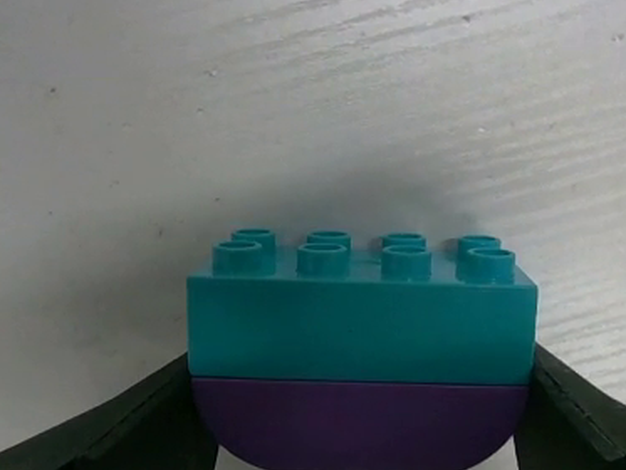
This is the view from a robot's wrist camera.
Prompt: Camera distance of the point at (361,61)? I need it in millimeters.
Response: approximately 143 millimetres

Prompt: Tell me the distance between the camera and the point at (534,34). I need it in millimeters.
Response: approximately 140 millimetres

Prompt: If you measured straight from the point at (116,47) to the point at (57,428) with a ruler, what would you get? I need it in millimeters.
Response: approximately 82 millimetres

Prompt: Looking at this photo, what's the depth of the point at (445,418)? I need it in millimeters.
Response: approximately 120 millimetres

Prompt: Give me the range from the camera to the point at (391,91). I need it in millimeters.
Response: approximately 144 millimetres

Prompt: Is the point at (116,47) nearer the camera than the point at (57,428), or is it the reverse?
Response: the point at (57,428)

